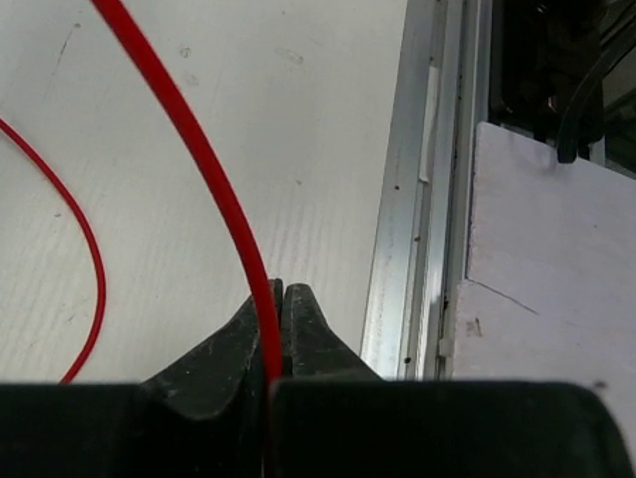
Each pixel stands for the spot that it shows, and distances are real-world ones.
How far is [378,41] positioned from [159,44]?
0.115 m

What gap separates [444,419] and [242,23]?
270 mm

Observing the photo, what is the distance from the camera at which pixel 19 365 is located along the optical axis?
19.7cm

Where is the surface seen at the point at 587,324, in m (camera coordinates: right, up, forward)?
(0.136, -0.043, 0.283)

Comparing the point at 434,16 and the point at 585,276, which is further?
the point at 434,16

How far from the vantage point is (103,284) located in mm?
214

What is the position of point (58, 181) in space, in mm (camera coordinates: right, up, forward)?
(-104, 23, 220)

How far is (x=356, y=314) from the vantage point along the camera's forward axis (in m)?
0.244

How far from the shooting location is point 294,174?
25.6cm

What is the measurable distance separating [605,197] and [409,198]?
4.74 inches

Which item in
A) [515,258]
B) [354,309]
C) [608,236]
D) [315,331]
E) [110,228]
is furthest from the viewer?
[608,236]

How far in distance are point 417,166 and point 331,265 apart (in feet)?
0.263

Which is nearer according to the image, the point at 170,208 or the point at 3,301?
the point at 3,301

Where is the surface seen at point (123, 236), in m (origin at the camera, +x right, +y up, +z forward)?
(-0.079, 0.001, 0.223)

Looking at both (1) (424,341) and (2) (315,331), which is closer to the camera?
(2) (315,331)

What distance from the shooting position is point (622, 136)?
1.116 feet

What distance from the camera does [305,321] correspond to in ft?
0.366

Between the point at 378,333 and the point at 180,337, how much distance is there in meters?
0.088

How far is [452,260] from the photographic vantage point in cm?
27.7

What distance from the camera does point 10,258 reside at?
8.13 inches

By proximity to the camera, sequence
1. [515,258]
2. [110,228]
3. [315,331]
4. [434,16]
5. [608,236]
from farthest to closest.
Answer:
[434,16], [608,236], [515,258], [110,228], [315,331]

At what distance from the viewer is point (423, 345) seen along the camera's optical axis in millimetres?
256

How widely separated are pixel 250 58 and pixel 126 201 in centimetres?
9.5
